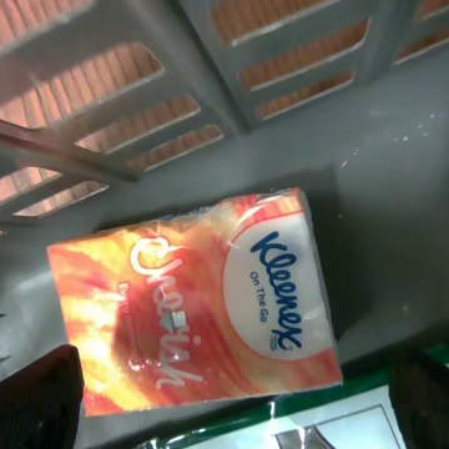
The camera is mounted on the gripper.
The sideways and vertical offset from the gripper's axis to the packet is 1 cm to the left and 1 cm up.
